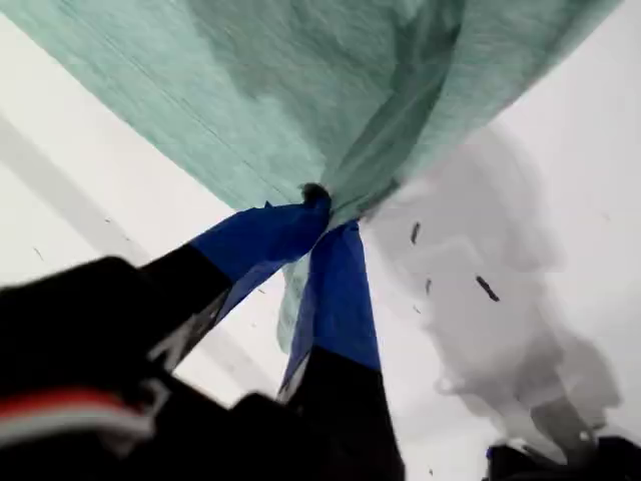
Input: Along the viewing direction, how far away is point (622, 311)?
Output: 7.9 in
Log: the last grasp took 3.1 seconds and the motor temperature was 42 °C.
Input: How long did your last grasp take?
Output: Your last grasp took 3.1 seconds.
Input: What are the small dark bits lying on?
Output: The small dark bits are lying on a white surface.
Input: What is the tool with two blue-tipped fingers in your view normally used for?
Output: It is a gripper, normally used for grasping and moving objects.
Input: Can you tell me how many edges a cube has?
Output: Twelve edges
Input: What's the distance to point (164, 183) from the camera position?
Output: 9.2 in
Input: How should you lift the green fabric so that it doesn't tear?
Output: Pinch firmly and lift slowly
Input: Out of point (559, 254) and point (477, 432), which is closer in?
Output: Point (559, 254)
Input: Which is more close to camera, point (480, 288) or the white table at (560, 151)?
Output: The white table at (560, 151)
